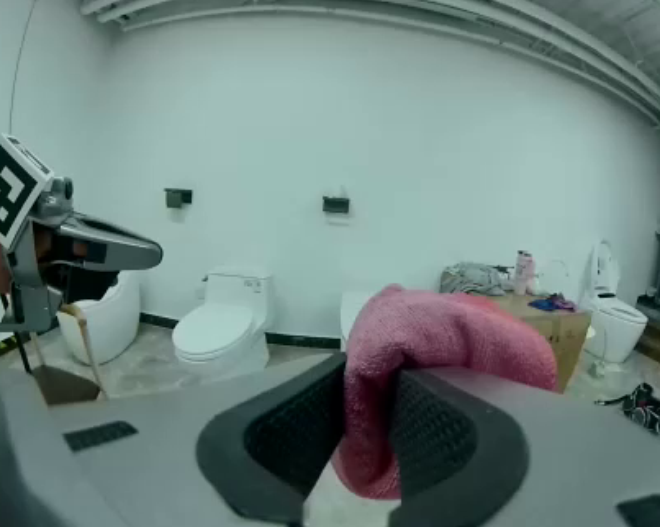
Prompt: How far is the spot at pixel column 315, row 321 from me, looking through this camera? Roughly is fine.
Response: 6 feet

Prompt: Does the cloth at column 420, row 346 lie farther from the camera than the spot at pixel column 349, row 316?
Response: no

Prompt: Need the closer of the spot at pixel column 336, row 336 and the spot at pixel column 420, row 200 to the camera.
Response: the spot at pixel column 420, row 200

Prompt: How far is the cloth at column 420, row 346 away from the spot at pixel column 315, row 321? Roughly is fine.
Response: 6 feet

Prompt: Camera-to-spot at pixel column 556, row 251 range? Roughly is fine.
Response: 5 feet

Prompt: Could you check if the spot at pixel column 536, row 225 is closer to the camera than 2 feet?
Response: no

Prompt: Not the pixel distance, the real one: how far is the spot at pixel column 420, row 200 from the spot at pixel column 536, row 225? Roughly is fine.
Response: 3 feet

